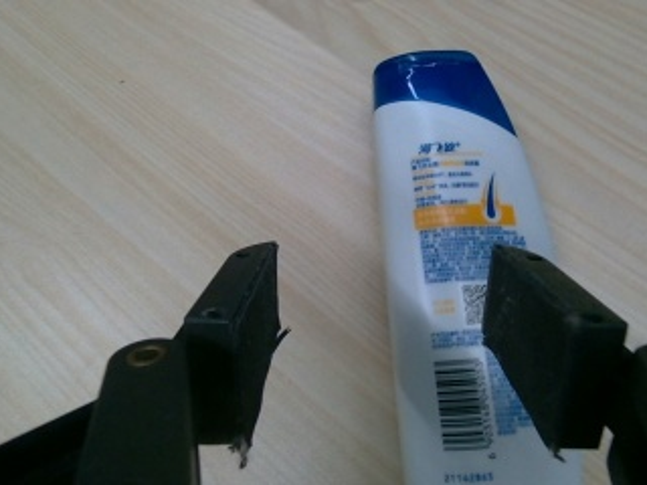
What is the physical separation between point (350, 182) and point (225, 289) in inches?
4.61

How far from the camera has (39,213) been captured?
0.642 feet

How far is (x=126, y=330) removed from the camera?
0.179 m

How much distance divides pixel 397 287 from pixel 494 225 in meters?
0.038

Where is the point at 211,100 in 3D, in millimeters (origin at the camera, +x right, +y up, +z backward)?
(-52, 66, -204)

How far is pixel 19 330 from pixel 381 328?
0.147 metres

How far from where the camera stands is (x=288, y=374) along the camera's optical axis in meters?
0.169

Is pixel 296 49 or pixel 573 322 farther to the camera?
pixel 296 49

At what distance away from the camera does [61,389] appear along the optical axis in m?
0.175

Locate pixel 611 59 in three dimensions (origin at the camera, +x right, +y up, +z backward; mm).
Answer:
(131, 83, -193)

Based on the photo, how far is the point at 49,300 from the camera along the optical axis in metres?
0.185

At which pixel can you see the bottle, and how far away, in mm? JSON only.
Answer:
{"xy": [457, 233], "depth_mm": 142}

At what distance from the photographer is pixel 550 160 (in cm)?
18.3

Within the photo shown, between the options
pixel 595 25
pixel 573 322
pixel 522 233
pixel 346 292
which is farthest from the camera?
pixel 595 25

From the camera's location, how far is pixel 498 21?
20.3 cm

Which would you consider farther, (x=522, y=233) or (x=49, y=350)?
(x=49, y=350)

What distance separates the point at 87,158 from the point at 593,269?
0.724ft

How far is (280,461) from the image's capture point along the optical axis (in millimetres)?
161
